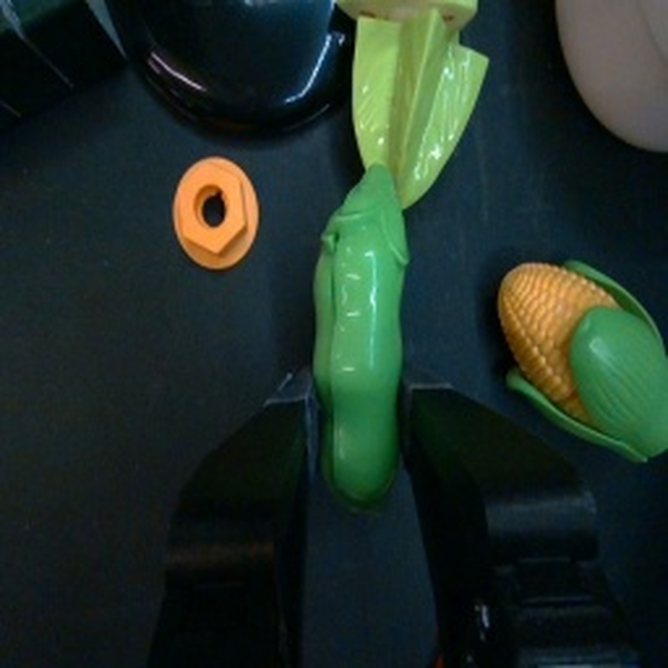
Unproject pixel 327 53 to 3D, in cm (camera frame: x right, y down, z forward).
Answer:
(-0.3, -7.8, 15.2)

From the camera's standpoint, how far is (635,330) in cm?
13.8

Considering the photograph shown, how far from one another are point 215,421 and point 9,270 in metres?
0.086

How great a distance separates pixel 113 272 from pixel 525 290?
0.154 m

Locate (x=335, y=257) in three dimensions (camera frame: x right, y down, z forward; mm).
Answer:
(0, -16, 118)

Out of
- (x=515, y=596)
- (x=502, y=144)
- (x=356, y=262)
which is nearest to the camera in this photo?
(x=515, y=596)

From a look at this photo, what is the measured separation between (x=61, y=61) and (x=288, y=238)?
0.292 ft

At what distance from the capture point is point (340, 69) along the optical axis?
0.503 ft

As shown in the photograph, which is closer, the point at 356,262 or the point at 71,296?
the point at 356,262

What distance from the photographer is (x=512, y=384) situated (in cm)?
16.1

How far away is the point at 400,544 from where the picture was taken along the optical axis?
0.169m

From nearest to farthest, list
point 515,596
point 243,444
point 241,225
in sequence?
point 515,596, point 243,444, point 241,225

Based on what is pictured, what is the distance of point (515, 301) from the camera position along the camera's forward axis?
15.1 cm

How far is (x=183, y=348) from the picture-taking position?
0.158 metres

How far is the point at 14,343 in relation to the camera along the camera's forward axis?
0.495 feet

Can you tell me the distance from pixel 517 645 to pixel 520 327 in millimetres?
103

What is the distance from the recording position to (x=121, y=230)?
15.5cm

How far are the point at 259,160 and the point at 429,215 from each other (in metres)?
0.070

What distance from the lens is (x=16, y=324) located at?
0.495 ft

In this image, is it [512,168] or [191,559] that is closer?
[191,559]

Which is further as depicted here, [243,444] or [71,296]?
[71,296]

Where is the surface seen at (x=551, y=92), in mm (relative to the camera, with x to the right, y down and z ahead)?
(93, -77, 174)

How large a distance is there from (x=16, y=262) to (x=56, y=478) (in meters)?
0.062
